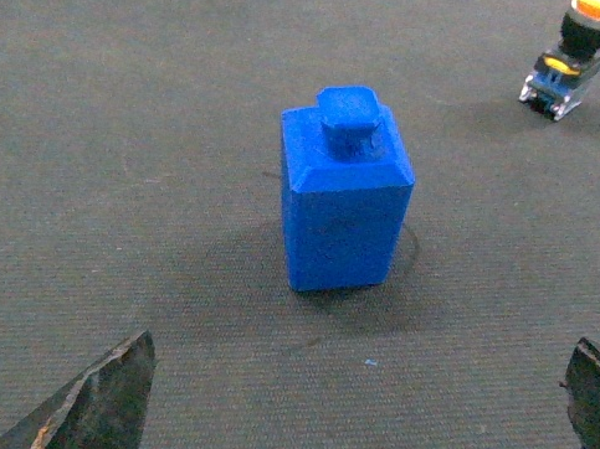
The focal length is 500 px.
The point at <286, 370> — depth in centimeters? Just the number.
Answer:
20.8
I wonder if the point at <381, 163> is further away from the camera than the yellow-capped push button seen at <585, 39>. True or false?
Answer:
false
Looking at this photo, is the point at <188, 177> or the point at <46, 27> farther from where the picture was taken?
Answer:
point at <46, 27>
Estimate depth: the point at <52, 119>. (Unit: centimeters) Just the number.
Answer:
31.0
